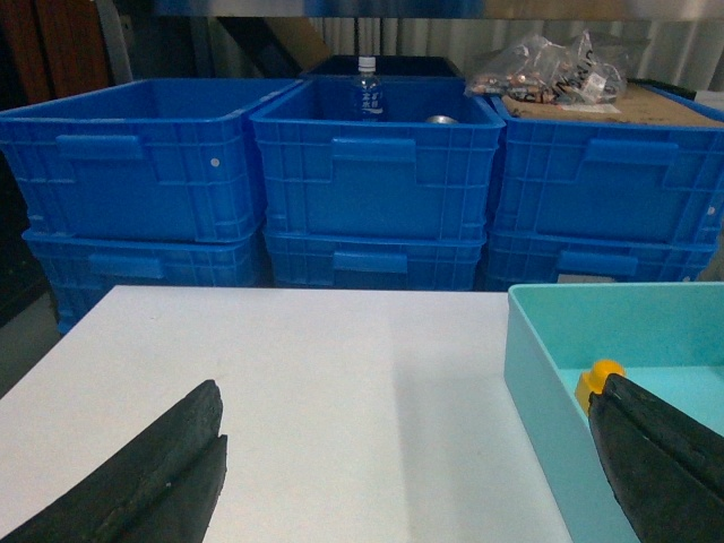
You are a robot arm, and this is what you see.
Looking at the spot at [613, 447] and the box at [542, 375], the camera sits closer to the spot at [613, 447].
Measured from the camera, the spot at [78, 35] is 82.4 cm away.
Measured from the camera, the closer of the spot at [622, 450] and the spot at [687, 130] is the spot at [622, 450].
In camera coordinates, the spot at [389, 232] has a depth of 63.0 cm.
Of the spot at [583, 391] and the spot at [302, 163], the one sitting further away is the spot at [302, 163].
